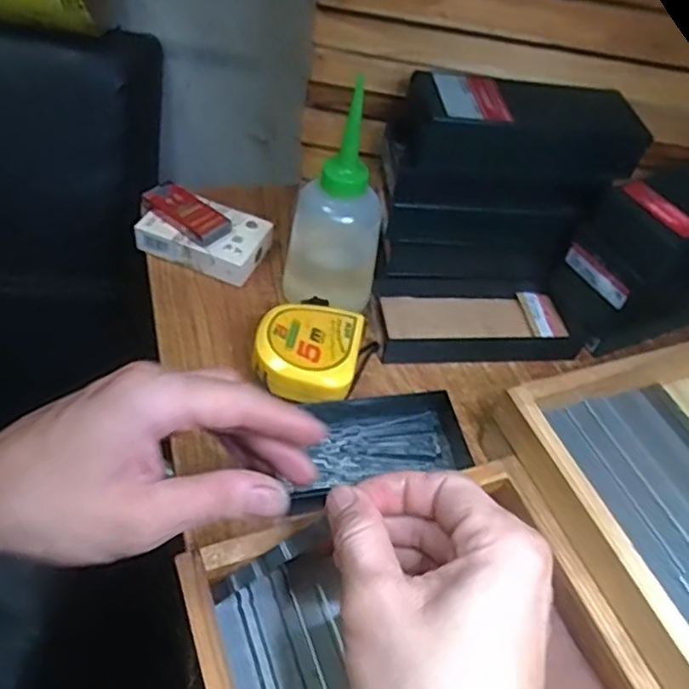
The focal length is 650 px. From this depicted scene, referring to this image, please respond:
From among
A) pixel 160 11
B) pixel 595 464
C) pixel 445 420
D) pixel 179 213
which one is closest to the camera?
pixel 595 464

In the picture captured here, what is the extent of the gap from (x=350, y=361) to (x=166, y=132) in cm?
45.8

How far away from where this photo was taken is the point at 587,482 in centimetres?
35.0

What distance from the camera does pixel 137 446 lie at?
261 mm

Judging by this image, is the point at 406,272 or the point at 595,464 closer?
the point at 595,464

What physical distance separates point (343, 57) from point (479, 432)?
27.7 cm

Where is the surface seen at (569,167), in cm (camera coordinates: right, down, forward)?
(14.9, -11.7, 43.3)

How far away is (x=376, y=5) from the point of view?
0.420m

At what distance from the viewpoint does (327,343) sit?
1.397 feet

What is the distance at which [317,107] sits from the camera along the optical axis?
0.497 meters

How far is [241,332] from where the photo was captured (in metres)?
0.462

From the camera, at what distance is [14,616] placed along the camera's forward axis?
0.639 m

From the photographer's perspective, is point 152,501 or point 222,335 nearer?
point 152,501

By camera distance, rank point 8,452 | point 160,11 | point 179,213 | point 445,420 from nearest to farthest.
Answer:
point 8,452 → point 445,420 → point 179,213 → point 160,11

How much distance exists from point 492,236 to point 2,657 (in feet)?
1.956

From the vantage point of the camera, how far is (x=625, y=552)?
0.326 m

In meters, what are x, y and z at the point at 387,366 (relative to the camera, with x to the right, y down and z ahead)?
(0.030, 0.015, 0.462)

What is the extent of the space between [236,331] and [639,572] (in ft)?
0.948

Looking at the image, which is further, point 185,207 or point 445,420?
point 185,207

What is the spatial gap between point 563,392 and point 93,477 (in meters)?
0.266

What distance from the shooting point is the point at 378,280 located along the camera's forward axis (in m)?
0.480

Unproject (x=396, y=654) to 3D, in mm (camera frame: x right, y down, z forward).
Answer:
(17, 103, 218)

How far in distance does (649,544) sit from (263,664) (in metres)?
0.209
